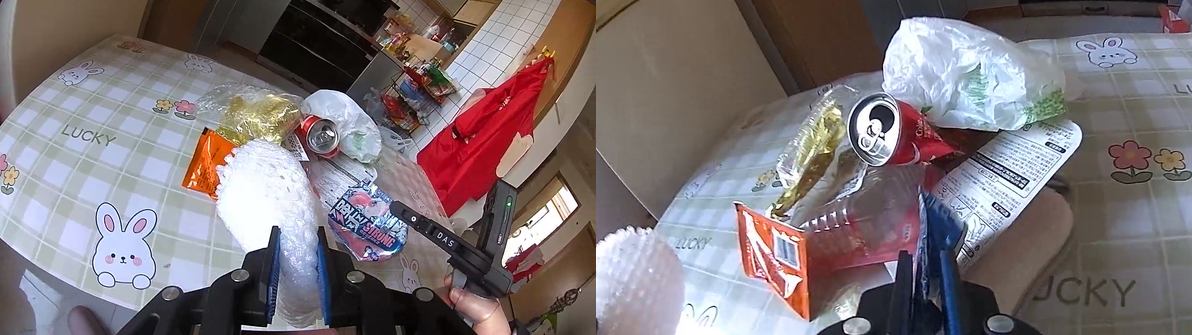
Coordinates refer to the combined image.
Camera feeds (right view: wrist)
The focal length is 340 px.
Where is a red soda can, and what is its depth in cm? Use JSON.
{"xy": [883, 140], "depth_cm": 24.3}
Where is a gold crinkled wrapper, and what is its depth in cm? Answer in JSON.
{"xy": [813, 149], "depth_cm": 27.8}
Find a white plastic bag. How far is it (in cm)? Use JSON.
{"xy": [968, 72], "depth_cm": 21.9}
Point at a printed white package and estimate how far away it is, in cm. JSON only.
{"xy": [1013, 166], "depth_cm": 23.6}
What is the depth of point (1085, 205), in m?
0.247
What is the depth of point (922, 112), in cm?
25.0
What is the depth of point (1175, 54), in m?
0.349
